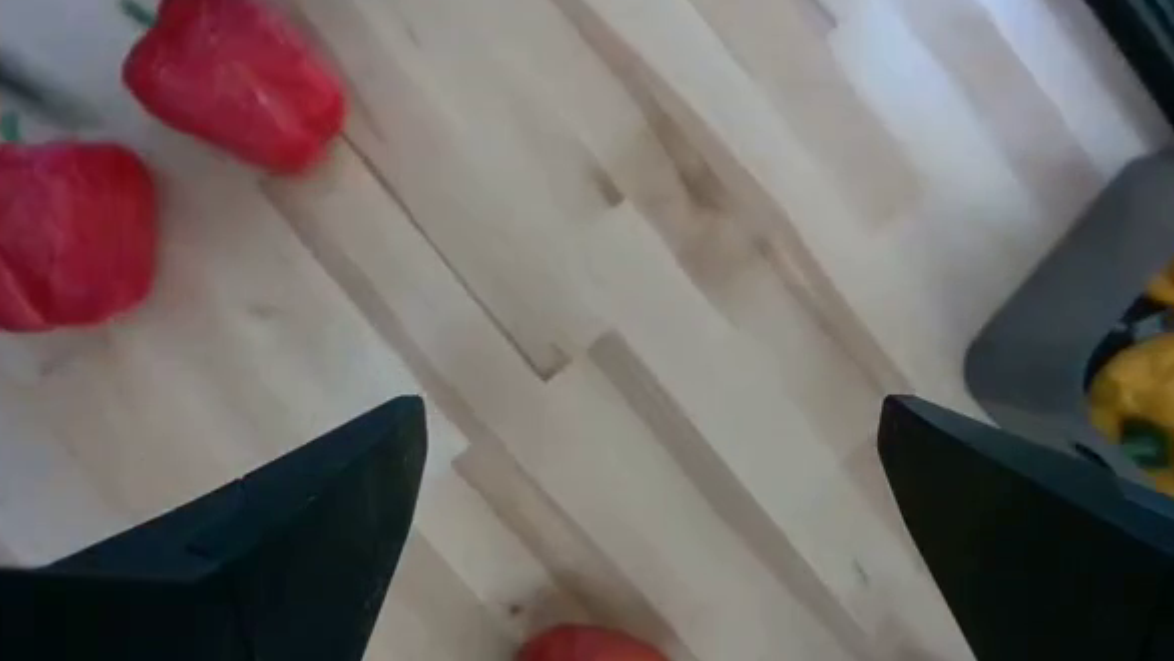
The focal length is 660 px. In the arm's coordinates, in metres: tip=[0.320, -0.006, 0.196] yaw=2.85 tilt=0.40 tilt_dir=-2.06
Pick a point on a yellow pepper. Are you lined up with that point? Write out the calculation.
Yellow pepper: at (1168, 395)
Where the gripper would land: (595, 379)
Error right in the image: about 0.247 m
Error up in the image: about -0.006 m
Image right, in the arm's axes = (cos(yaw), sin(yaw)) = (cos(2.85), sin(2.85)) = (-0.958, 0.287)
Image up, in the arm's axes = (-sin(yaw), cos(yaw)) = (-0.287, -0.958)
Move = error right * image right + error up * image up = 0.247 * (-0.958, 0.287) + (-0.006) * (-0.287, -0.958) = (-0.235, 0.077) m
Target = tip + move = (0.320, -0.006) + (-0.235, 0.077) = (0.085, 0.071) m
Length of the move = sqrt((-0.235)^2 + 0.077^2) = 0.247 m
Lined up (within 0.02 m)? 0.247 >= 0.02, so no
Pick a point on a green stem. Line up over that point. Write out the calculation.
Green stem: at (127, 3)
Where the gripper would land: (595, 379)
Error right in the image: about -0.211 m
Error up in the image: about 0.170 m
Image right, in the arm's axes = (cos(yaw), sin(yaw)) = (cos(2.85), sin(2.85)) = (-0.958, 0.287)
Image up, in the arm's axes = (-sin(yaw), cos(yaw)) = (-0.287, -0.958)
Move = error right * image right + error up * image up = -0.211 * (-0.958, 0.287) + 0.170 * (-0.287, -0.958) = (0.153, -0.223) m
Target = tip + move = (0.320, -0.006) + (0.153, -0.223) = (0.473, -0.229) m
Length of the move = sqrt(0.153^2 + (-0.223)^2) = 0.270 m
Already lined up (within 0.02 m)? 0.270 >= 0.02, so no
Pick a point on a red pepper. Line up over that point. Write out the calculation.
Red pepper: at (225, 73)
Where the gripper would land: (595, 379)
Error right in the image: about -0.143 m
Error up in the image: about 0.118 m
Image right, in the arm's axes = (cos(yaw), sin(yaw)) = (cos(2.85), sin(2.85)) = (-0.958, 0.287)
Image up, in the arm's axes = (-sin(yaw), cos(yaw)) = (-0.287, -0.958)
Move = error right * image right + error up * image up = -0.143 * (-0.958, 0.287) + 0.118 * (-0.287, -0.958) = (0.103, -0.154) m
Target = tip + move = (0.320, -0.006) + (0.103, -0.154) = (0.423, -0.160) m
Length of the move = sqrt(0.103^2 + (-0.154)^2) = 0.185 m
Already lined up (within 0.02 m)? 0.185 >= 0.02, so no
